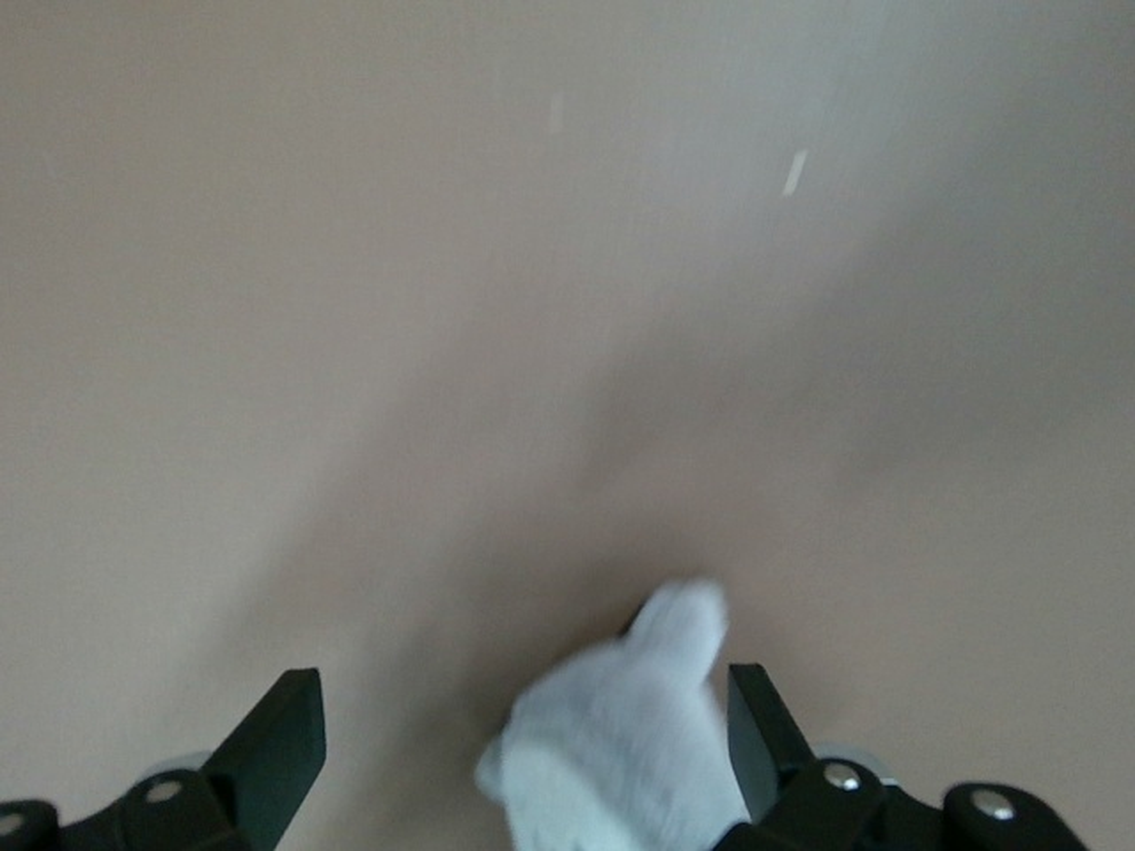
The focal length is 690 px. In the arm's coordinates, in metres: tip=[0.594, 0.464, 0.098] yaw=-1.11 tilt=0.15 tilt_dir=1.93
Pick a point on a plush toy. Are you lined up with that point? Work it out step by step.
Plush toy: pixel (609, 757)
Going straight down, the gripper lands at: (578, 560)
Error right in the picture: about 0.016 m
Error up in the picture: about -0.042 m
Picture right, in the arm's axes = (cos(yaw), sin(yaw)) = (cos(-1.11), sin(-1.11)) = (0.445, -0.896)
Picture up, in the arm's axes = (-sin(yaw), cos(yaw)) = (0.896, 0.445)
Move = error right * picture right + error up * picture up = 0.016 * (0.445, -0.896) + (-0.042) * (0.896, 0.445) = (-0.031, -0.033) m
Target = tip + move = (0.594, 0.464) + (-0.031, -0.033) = (0.563, 0.431) m
Distance to move = sqrt((-0.031)^2 + (-0.033)^2) = 0.045 m
Lined up (within 0.02 m)? 0.045 >= 0.02, so no
